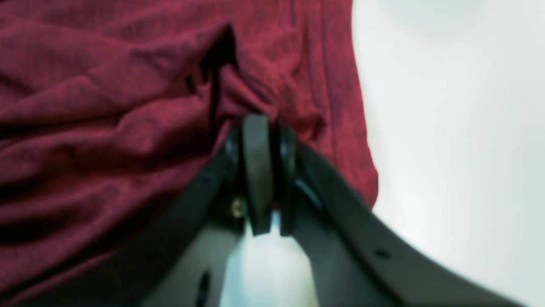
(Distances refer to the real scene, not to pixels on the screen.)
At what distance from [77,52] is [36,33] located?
0.067 feet

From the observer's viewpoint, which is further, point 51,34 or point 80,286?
point 51,34

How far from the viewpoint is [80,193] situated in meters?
0.114

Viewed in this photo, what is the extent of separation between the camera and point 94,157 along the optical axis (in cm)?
11.8

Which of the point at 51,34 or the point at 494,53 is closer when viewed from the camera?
the point at 51,34

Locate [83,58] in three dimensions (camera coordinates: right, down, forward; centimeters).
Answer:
(-8.5, -4.3, 12.7)

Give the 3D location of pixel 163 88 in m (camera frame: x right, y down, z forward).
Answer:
(-0.050, -0.030, 0.129)

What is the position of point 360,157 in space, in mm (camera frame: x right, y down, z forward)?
(41, 2, 131)

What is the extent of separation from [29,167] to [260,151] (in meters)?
0.096

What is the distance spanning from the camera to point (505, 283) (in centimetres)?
13.8

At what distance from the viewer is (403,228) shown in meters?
0.138

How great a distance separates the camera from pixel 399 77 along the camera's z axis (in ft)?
0.525

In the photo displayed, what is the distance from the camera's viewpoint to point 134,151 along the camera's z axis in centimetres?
11.9

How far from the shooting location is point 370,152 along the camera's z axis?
0.134m

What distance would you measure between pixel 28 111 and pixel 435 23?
8.64 inches

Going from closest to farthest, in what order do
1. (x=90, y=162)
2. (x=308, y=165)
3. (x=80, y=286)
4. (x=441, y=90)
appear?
(x=80, y=286) → (x=308, y=165) → (x=90, y=162) → (x=441, y=90)

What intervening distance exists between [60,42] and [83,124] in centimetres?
4.0

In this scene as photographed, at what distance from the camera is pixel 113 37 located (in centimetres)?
13.4

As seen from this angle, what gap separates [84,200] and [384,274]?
0.375 feet

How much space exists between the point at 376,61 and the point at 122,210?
0.150 meters

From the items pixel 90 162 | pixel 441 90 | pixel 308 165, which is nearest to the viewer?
pixel 308 165

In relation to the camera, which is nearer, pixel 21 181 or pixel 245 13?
pixel 21 181

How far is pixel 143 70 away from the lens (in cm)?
12.8
